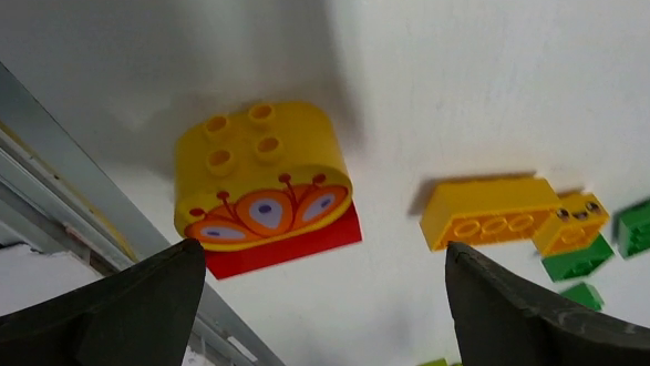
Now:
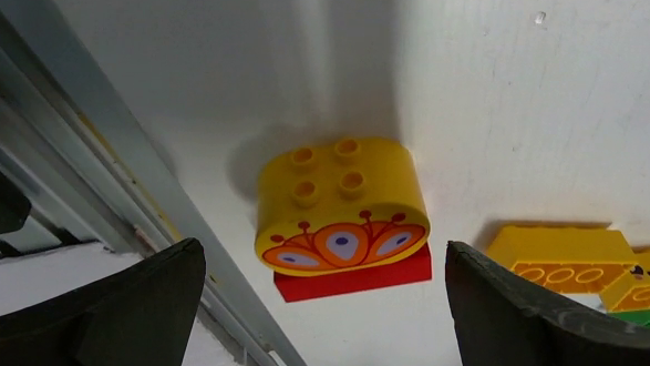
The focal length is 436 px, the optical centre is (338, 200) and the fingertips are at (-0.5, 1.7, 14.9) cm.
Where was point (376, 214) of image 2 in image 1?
[296, 177]
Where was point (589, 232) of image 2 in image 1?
[517, 182]
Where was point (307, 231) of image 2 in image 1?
[227, 201]
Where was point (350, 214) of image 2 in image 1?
[269, 180]
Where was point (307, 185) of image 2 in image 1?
[222, 154]
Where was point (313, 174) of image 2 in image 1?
[228, 142]
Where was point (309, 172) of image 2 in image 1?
[223, 140]
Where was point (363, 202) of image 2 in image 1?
[281, 166]
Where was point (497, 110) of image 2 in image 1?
[415, 68]
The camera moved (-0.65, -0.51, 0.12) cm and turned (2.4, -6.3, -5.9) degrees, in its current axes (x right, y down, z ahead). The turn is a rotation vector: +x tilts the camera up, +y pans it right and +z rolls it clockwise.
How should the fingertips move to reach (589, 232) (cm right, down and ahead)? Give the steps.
Match in image 1: (517, 182)
Lens distortion: small, but the point shifts too little to triangulate reliably
Depth by eye ≈ 21.0 cm
Right of the camera = (x - centre x) * depth / focal length = (589 - 338) * 21.0 / 436 = 12.1 cm
Down from the camera = (y - centre y) * depth / focal length = (232 - 200) * 21.0 / 436 = 1.5 cm
From the fingertips = (right, down, depth) - fingertips = (12.1, 1.5, 21.0) - (-0.5, 1.7, 14.9) = (12.6, -0.2, 6.1) cm
Is that point where the fingertips would close? no
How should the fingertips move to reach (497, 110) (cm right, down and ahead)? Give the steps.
Match in image 1: (415, 68)
Lens distortion: small
With the camera's turn undone = (415, 68) rotated by (-2.4, 6.3, 5.9) degrees = (477, 96)
Shift in x = 477 - 497 = -20 px
Pixels from centre = 477 - 338 = 139 px
Depth = (focal length * move right - pixels from centre * move ahead) / shift = (436 * (-0.65) - 139 * 0.12) / (-20) = (-283.4 - 16.68) / (-20) = -300.08 / (-20) = 15.0 cm
Right of the camera = (x - centre x) * depth / focal length = (497 - 338) * 15.0 / 436 = 5.5 cm
Down from the camera = (y - centre y) * depth / focal length = (110 - 200) * 15.0 / 436 = -3.1 cm
From the fingertips = (right, down, depth) - fingertips = (5.5, -3.1, 15.0) - (-0.5, 1.7, 14.9) = (6.0, -4.8, 0.1) cm
Is that point where the fingertips would close? no
